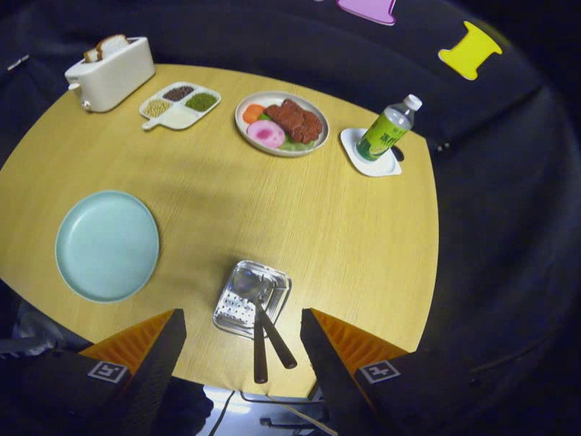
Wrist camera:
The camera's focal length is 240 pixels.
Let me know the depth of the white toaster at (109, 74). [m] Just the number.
0.313
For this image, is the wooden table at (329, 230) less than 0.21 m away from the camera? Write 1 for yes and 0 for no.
0
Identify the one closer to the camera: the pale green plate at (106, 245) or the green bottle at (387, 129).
pale green plate
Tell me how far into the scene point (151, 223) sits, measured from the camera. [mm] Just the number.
321
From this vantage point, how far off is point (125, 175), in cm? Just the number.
36.0
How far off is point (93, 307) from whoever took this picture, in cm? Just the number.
25.6
